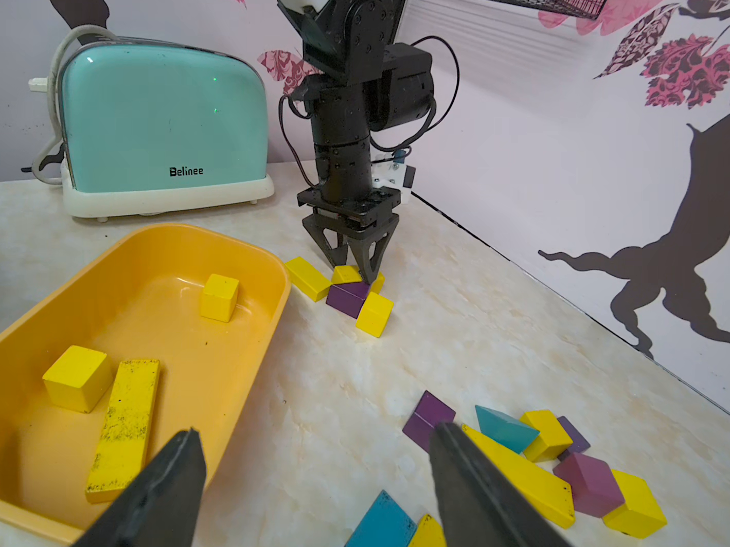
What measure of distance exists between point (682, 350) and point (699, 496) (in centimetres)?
22.8

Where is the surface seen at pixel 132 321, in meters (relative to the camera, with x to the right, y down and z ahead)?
(-0.222, 0.042, 0.303)

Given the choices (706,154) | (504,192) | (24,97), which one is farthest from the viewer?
(504,192)

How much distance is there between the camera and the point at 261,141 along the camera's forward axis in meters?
0.474

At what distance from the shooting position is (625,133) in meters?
0.536

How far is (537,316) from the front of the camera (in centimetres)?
53.2

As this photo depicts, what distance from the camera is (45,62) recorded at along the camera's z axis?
389 mm

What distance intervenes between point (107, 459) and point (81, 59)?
0.354 meters

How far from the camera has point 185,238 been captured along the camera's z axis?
33.4 centimetres

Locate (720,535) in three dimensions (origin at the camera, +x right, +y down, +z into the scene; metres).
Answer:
(0.298, 0.207, 0.359)

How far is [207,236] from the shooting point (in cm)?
33.4

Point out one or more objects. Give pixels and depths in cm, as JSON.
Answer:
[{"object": "mint toaster", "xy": [161, 120], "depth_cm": 37.2}, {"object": "yellow block", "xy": [345, 274], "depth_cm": 41.9}, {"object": "orange-yellow tray", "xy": [210, 370], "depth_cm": 29.5}, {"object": "long bar", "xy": [519, 471], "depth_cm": 31.7}]

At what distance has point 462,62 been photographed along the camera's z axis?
64.8 centimetres

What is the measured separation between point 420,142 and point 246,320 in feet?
1.806

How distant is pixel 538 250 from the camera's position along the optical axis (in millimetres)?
640

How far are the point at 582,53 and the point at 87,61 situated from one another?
651 mm

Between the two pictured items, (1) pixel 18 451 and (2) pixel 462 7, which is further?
(2) pixel 462 7
